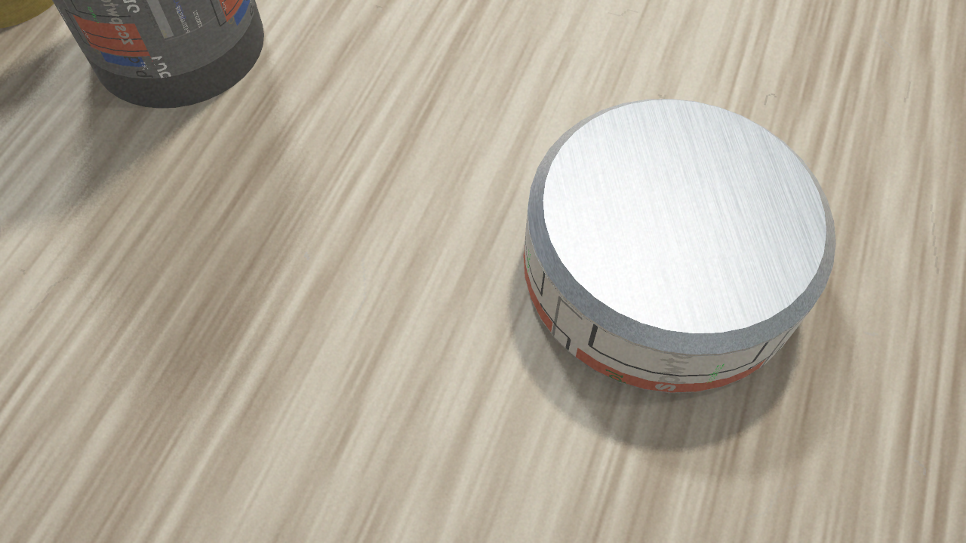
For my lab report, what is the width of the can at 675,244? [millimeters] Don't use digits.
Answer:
Eighty-two millimetres
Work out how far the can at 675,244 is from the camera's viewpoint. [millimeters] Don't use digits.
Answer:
Two hundred seventeen millimetres
